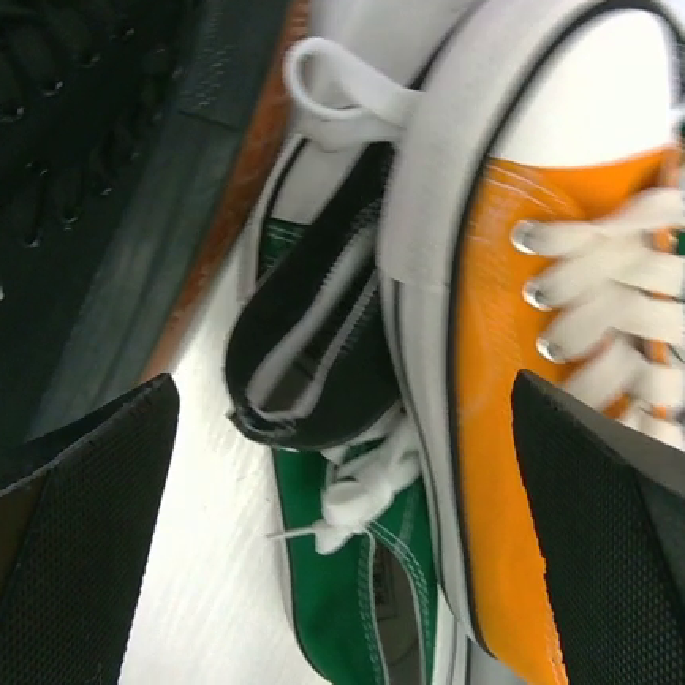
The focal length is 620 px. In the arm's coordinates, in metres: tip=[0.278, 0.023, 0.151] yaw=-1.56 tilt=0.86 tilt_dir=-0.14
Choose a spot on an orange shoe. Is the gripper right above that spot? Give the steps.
Orange shoe: at (532, 209)
Where the gripper would land: (323, 373)
Error right in the picture ≈ 0.050 m
Error up in the picture ≈ 0.043 m
Picture right, in the arm's axes = (cos(yaw), sin(yaw)) = (cos(-1.56), sin(-1.56)) = (0.011, -1.000)
Picture up, in the arm's axes = (-sin(yaw), cos(yaw)) = (1.000, 0.011)
Move = error right × picture right + error up × picture up = 0.050 × (0.011, -1.000) + 0.043 × (1.000, 0.011) = (0.044, -0.050) m
New position = tip + move = (0.278, 0.023) + (0.044, -0.050) = (0.322, -0.027) m
Distance to move = √(0.044² + (-0.050)²) = 0.067 m
Lined up (within 0.02 m)? 0.067 ≥ 0.02, so no
